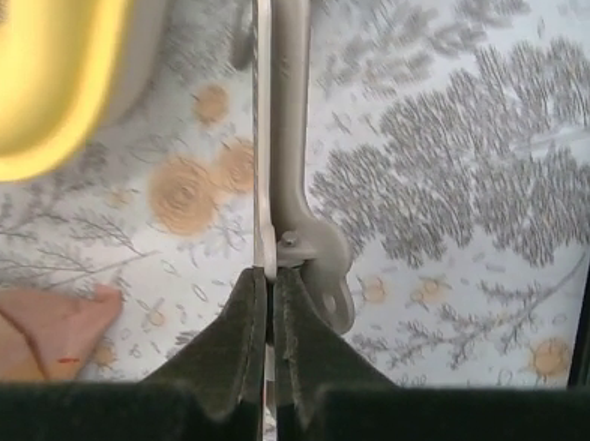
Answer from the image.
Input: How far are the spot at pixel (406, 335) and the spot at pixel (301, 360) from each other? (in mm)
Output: 240 millimetres
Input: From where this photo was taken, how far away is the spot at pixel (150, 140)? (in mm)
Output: 341 millimetres
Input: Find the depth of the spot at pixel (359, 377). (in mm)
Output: 82 millimetres
